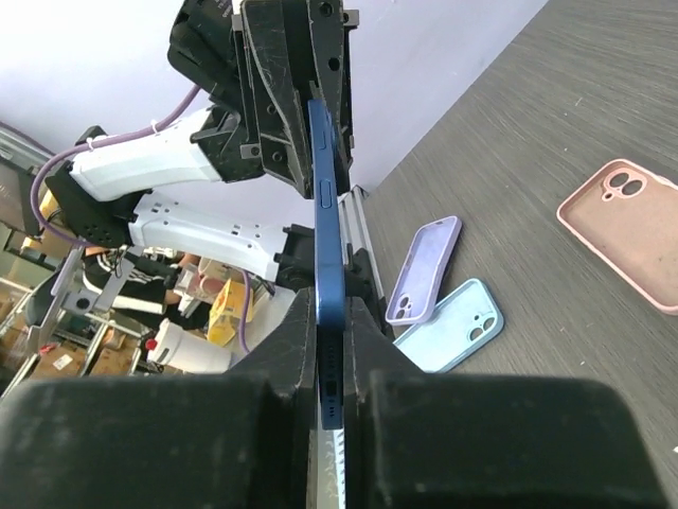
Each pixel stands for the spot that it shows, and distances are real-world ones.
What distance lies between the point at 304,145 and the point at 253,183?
652mm

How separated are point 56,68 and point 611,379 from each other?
861 mm

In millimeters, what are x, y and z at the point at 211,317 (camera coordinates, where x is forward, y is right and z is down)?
(1022, -319, 157)

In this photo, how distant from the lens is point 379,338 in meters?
0.099

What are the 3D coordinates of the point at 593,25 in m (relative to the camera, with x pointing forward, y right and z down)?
(0.507, 0.313, -0.282)

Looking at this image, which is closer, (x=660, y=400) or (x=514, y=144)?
(x=660, y=400)

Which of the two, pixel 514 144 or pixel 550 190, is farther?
pixel 514 144

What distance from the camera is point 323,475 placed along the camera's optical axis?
49.8 centimetres

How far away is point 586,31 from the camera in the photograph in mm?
514

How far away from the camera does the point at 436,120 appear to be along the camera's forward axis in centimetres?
77.9

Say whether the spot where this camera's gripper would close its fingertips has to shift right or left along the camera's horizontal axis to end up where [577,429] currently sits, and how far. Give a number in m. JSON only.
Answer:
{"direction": "right", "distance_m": 0.021}

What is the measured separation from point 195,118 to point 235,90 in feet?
0.256

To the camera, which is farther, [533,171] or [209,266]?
[209,266]

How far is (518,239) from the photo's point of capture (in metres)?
0.438

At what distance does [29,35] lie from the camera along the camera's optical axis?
642mm

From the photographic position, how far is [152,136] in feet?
1.384

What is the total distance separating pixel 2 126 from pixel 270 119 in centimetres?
71.4

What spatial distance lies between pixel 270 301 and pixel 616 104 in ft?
2.348

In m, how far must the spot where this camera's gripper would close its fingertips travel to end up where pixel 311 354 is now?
0.059

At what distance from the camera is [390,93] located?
29.37 inches

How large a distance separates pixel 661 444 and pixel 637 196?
40.0cm

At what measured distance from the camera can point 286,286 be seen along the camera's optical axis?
0.550m

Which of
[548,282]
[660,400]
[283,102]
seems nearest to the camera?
[283,102]

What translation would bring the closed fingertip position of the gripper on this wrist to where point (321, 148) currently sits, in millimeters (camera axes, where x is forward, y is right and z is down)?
(15, -5, -60)

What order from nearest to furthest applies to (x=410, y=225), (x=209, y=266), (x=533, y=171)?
(x=533, y=171) < (x=410, y=225) < (x=209, y=266)

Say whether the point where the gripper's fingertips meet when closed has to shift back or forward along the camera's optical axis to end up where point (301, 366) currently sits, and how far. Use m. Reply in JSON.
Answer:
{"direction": "back", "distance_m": 0.067}

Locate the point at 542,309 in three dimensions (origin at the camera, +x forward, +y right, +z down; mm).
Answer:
(373, 183, 50)
